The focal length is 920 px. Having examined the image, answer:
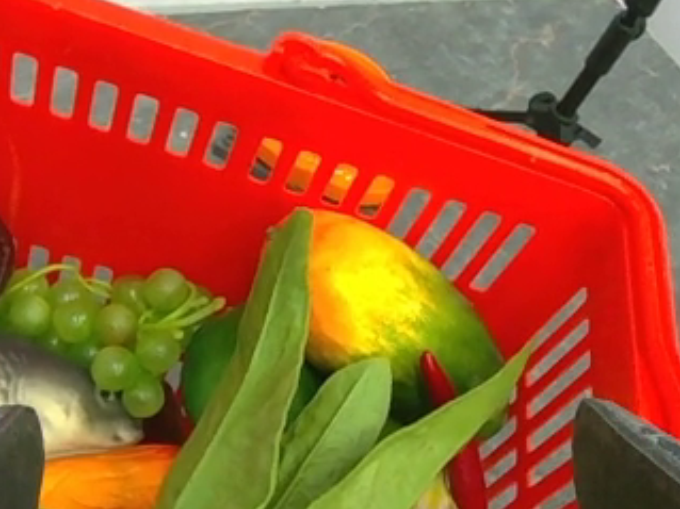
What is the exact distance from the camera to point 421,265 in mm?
363

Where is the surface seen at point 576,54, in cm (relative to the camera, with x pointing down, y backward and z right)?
(-18.6, -88.0, 22.0)

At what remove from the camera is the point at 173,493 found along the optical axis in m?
0.32

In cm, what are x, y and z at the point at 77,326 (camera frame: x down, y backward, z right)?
(3.1, -38.2, -11.0)

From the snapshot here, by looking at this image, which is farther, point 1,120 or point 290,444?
point 1,120

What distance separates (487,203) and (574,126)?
33.8 centimetres

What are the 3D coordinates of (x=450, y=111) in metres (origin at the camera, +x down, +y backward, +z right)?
(-0.053, -0.348, 0.041)

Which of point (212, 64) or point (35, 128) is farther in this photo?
point (35, 128)

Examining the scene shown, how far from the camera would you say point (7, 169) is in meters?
0.38

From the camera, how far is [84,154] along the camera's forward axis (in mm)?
370

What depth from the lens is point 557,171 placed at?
356 mm

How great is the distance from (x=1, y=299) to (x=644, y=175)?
0.58m

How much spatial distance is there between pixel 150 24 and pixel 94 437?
16.4cm

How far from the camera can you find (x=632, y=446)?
12.1 centimetres

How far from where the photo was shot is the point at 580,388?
0.34 metres

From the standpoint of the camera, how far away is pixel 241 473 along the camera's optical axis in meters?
0.31

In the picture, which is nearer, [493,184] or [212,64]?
[212,64]

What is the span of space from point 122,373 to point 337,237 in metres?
0.10

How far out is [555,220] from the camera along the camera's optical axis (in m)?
0.37

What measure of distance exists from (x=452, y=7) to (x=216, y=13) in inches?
9.20

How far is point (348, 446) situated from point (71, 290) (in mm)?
154
